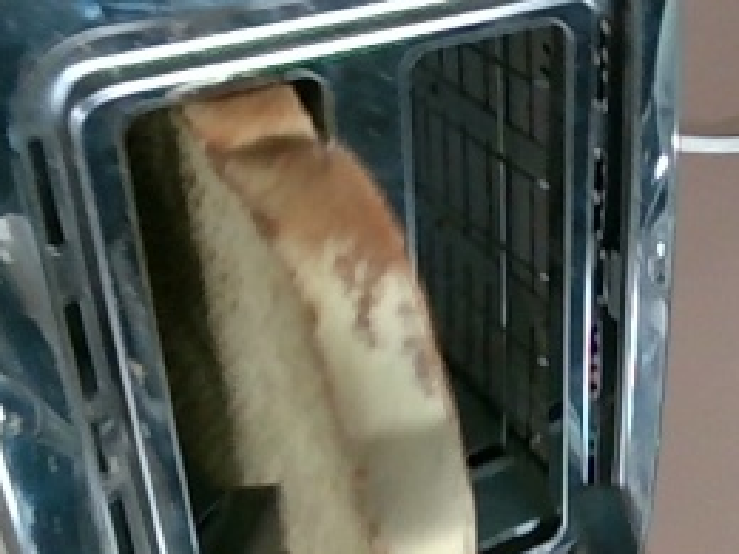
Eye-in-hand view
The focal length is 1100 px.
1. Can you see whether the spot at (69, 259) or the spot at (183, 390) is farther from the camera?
Checking the spot at (69, 259) against the spot at (183, 390), the farther from the camera turns out to be the spot at (183, 390).
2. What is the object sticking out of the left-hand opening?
A slice of bread
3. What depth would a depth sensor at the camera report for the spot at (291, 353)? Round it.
The range from the camera to the spot at (291, 353) is 0.19 m.
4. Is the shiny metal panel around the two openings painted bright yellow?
No, it's silver-coloured.
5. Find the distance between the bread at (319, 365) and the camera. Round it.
The bread at (319, 365) appears at a camera distance of 0.18 m.
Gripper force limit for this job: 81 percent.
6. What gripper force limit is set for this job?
The gripper force limit is set to 81 percent.
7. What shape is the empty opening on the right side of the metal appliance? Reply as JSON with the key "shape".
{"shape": "rounded rectangle"}
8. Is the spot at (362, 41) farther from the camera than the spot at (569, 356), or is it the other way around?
Of the spot at (362, 41) and the spot at (569, 356), the more distant from the viewpoint is the spot at (569, 356).
